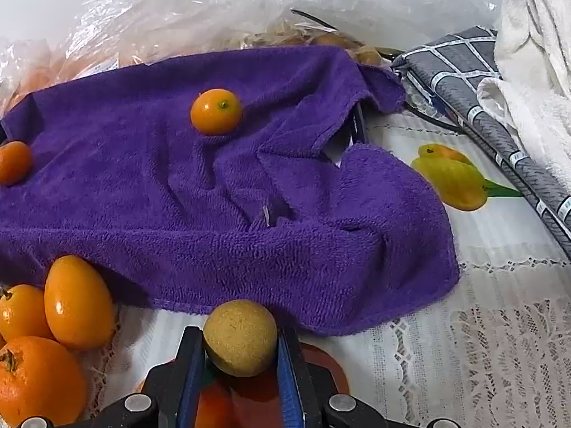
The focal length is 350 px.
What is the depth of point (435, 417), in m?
0.099
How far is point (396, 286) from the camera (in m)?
0.123
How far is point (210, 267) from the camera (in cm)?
12.4
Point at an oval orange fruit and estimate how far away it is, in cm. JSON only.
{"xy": [79, 303], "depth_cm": 12.5}
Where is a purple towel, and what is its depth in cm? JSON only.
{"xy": [177, 205], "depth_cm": 17.8}
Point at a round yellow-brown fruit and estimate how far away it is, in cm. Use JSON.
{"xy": [241, 336], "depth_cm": 10.9}
